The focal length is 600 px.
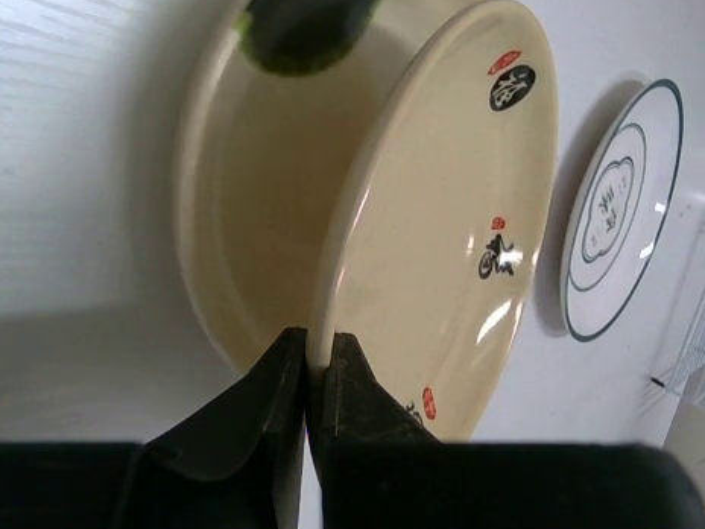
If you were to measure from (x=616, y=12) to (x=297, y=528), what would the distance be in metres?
0.34

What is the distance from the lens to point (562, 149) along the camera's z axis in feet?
1.12

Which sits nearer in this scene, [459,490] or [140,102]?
[459,490]

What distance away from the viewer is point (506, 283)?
0.24 m

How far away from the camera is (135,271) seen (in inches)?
6.50

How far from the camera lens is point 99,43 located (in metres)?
0.14

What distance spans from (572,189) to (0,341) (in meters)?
0.32

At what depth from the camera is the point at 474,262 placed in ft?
0.74

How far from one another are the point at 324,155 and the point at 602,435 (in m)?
0.56

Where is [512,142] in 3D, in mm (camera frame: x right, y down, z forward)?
(56, -43, 211)

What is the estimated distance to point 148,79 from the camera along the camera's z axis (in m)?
0.15

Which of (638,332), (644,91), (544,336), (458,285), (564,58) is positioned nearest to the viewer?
(458,285)

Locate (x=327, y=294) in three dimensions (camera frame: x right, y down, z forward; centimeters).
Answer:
(-0.5, 0.6, 12.4)

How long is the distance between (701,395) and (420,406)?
93.8cm

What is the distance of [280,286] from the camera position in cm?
19.1

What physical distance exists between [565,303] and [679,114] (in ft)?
0.56

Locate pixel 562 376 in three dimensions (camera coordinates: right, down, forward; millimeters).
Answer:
(164, 87, 465)

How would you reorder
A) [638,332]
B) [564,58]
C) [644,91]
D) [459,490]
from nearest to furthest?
[459,490]
[564,58]
[644,91]
[638,332]

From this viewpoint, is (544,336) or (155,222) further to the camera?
(544,336)

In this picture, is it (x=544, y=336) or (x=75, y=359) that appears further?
(x=544, y=336)

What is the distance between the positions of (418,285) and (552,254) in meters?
0.20

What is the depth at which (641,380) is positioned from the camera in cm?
68.4

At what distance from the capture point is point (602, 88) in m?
0.36
